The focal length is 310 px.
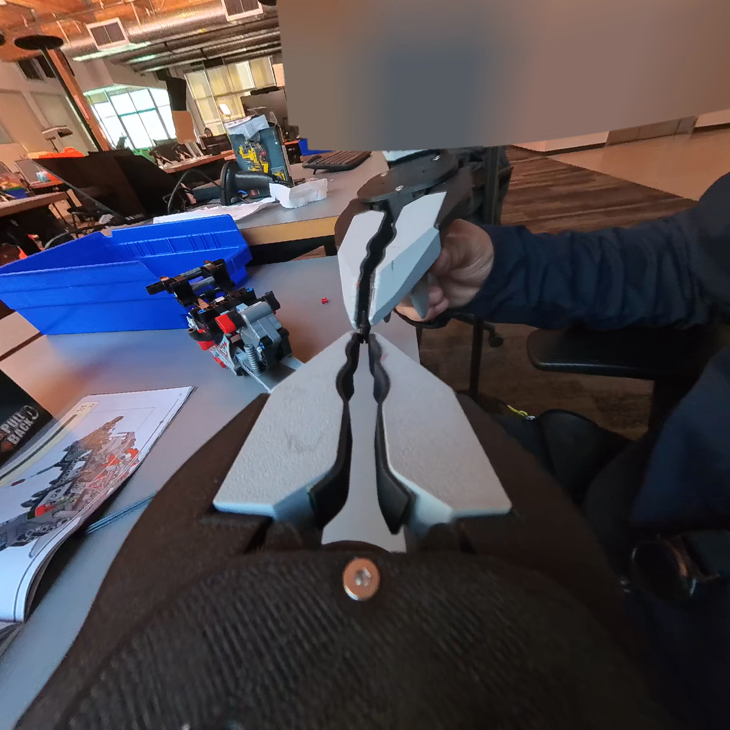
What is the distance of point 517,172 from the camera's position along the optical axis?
13.458 ft

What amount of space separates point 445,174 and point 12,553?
35.4 cm

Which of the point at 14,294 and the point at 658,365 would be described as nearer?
the point at 658,365

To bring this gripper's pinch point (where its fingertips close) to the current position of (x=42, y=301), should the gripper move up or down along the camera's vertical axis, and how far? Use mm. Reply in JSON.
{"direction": "up", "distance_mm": 73}

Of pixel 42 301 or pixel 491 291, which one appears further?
pixel 42 301

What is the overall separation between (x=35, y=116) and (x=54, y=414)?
7744 millimetres

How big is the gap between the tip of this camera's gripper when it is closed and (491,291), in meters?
0.17

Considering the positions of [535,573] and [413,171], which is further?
[413,171]

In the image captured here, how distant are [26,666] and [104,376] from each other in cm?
28.6

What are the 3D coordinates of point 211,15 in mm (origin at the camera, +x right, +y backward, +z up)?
(-2447, -4873, 5557)

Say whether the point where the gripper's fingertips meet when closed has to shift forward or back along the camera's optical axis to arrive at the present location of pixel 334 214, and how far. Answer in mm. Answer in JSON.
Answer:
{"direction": "forward", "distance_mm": 398}

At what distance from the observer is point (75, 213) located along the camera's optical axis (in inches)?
143.50

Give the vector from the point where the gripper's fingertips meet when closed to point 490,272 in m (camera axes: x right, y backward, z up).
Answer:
(0.105, -0.104, 0.063)

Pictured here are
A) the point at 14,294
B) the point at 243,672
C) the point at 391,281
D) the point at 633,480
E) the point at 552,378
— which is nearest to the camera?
the point at 243,672

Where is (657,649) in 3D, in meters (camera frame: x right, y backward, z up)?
(0.134, -0.140, -0.130)

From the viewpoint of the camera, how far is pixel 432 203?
0.591 feet

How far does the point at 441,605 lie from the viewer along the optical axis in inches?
1.84

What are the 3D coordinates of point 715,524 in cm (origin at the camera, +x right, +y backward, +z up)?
(16.8, -14.7, -7.6)

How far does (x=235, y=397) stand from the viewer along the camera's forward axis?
299 millimetres

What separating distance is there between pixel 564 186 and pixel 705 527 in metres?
4.19

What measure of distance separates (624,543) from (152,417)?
14.79 inches

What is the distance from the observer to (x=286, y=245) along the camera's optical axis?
60.2cm

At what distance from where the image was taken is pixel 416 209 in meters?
0.18

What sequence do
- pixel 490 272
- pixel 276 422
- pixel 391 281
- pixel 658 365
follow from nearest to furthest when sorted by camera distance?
pixel 276 422 < pixel 391 281 < pixel 490 272 < pixel 658 365

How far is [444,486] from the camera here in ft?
0.23

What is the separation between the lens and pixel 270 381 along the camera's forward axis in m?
0.28

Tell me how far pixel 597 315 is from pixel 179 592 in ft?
1.16
